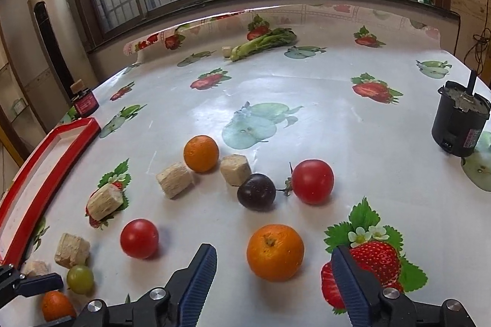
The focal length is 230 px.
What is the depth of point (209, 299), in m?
0.14
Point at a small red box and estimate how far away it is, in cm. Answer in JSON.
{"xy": [85, 102], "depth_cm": 37.6}
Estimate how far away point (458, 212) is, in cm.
15.1
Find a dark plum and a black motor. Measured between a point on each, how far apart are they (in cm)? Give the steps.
Dark plum: pixel (256, 191), depth ≈ 16.8 cm
Black motor: pixel (460, 126), depth ≈ 16.5 cm
Difference in the image plane ≈ 20.6 cm
Depth difference = 16.8 - 16.5 = 0.3 cm
Total distance = sqrt(difference in the image plane^2 + depth difference^2) = sqrt(20.6^2 + 0.3^2) = 20.6 cm
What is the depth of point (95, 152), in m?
0.28
